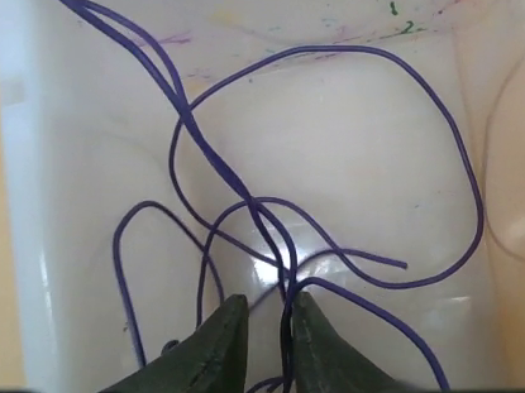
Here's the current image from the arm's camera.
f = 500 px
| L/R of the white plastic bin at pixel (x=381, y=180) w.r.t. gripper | Right. |
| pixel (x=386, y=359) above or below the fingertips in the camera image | Below. |
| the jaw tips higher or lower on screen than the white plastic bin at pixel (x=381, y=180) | Lower. |
